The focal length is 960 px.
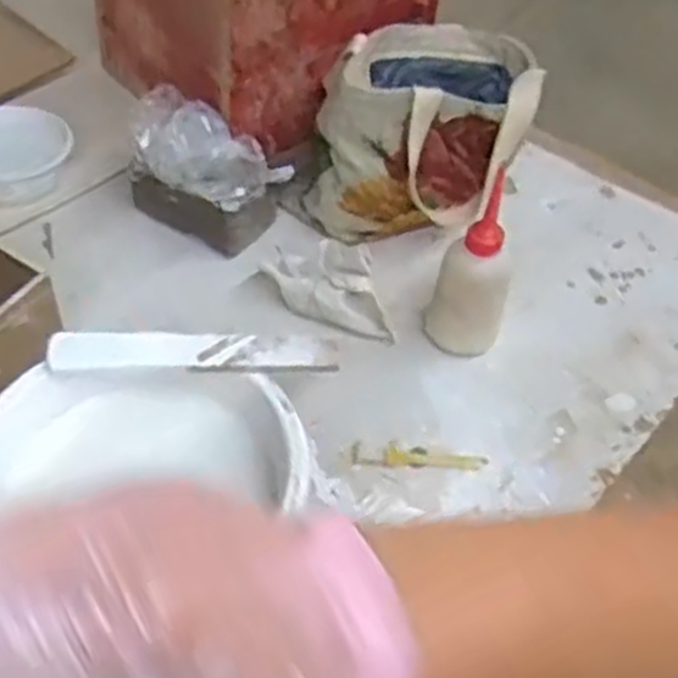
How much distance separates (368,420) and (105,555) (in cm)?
53.7

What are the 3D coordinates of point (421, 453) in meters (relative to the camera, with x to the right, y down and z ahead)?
(0.063, 0.088, 0.741)

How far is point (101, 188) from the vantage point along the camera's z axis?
2.950ft

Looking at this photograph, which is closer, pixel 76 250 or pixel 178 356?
pixel 178 356

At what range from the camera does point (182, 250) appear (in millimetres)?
860

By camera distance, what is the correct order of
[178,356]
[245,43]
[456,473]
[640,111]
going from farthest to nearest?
[640,111] → [245,43] → [456,473] → [178,356]

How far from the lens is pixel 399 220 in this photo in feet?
2.837

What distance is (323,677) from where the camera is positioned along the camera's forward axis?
0.777ft

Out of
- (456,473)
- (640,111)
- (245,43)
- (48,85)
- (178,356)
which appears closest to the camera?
(178,356)

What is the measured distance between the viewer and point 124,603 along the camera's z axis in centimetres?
21.5

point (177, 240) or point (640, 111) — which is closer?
point (177, 240)

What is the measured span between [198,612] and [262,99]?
0.713m

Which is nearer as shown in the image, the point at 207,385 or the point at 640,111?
the point at 207,385

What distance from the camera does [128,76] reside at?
3.277 feet

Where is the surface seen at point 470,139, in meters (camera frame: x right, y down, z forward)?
(0.114, -0.173, 0.833)

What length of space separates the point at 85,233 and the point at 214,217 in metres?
0.123

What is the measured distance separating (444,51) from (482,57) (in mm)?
37

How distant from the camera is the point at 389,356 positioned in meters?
0.795

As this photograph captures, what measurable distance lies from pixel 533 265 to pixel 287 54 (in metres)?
0.295

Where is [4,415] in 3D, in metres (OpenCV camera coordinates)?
(-0.231, 0.053, 0.657)

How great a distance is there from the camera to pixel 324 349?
67.4cm

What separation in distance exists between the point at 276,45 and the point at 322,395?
32.1cm

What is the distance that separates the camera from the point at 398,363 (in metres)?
0.793
